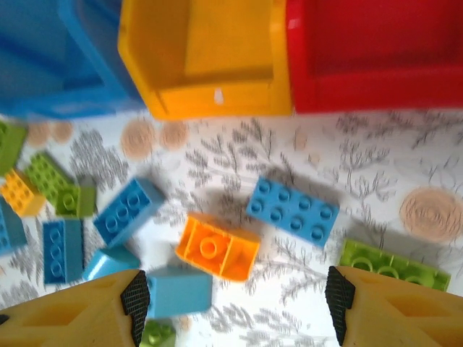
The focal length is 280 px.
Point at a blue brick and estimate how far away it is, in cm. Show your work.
Pixel: (296, 212)
Edges: (252, 195), (331, 228)
Size in pixels = √((331 - 252)² + (228 - 195)²) = 86 px
Physical size ≈ 6.2 cm
Distance from the camera = focal length · physical size / size in pixels = 280 · 6.2 / 86 = 20.2 cm
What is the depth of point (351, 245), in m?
0.194
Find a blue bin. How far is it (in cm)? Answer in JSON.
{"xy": [63, 71], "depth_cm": 32.3}
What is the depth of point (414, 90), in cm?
17.4
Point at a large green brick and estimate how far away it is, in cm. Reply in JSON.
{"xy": [360, 256], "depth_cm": 19.1}
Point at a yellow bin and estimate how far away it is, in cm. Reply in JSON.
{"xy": [201, 58], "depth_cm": 26.6}
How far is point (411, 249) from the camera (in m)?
0.198
